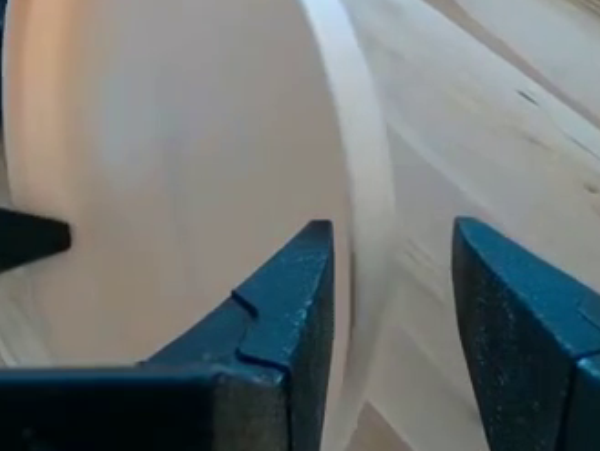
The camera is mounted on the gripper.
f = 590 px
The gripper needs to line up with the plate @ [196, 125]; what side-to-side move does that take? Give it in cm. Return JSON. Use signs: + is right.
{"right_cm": -5.8}
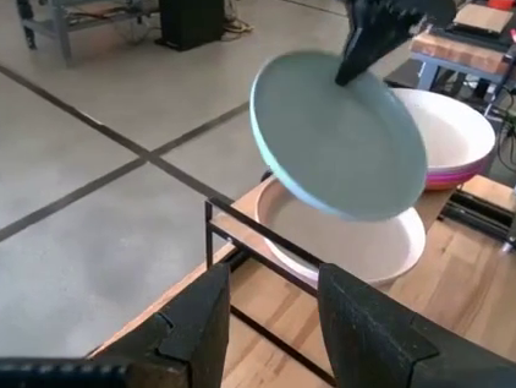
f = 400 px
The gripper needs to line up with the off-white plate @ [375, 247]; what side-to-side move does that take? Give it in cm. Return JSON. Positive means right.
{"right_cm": 13.5}
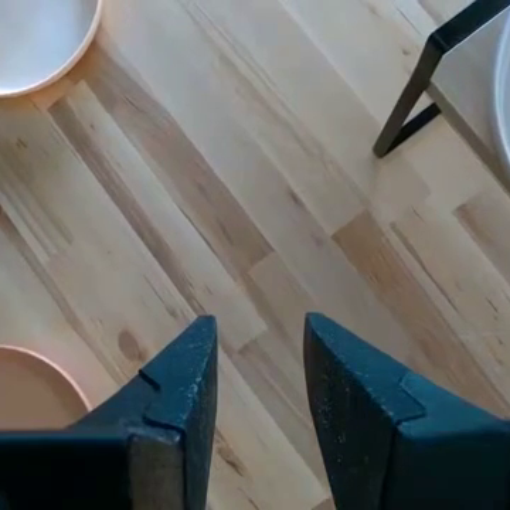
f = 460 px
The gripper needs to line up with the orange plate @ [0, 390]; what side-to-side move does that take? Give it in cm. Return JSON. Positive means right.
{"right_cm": -21.1}
